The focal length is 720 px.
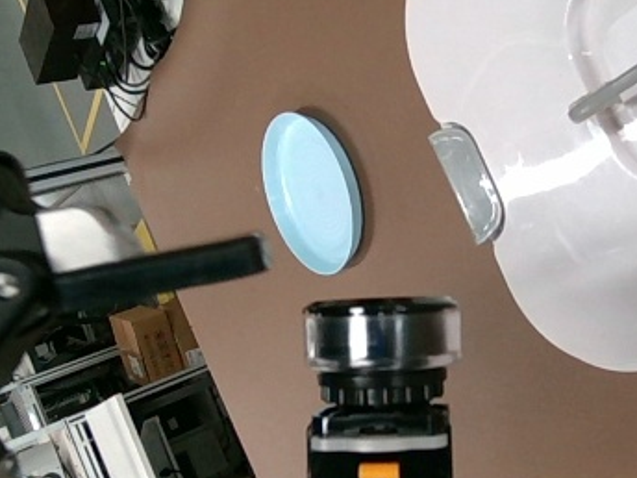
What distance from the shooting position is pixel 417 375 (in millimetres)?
136

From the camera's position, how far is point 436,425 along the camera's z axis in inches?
5.19

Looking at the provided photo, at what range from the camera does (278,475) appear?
1221 millimetres

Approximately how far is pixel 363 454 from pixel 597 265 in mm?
224

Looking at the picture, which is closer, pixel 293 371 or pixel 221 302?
pixel 293 371

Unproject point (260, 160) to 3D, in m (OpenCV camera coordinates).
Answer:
(-0.070, -0.099, 0.936)

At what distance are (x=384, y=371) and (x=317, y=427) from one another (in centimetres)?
1.6

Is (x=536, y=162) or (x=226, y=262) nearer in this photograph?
(x=226, y=262)

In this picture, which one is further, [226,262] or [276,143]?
[276,143]

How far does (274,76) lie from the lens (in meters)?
0.841

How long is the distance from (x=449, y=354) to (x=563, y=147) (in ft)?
0.680

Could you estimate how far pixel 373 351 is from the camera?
0.134m

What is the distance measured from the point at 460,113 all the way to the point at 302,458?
2.787 ft

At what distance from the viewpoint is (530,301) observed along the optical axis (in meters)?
0.357

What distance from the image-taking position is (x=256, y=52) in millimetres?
862

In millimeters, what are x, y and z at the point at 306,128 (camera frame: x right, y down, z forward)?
(-10, -117, 784)

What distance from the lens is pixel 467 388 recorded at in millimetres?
690
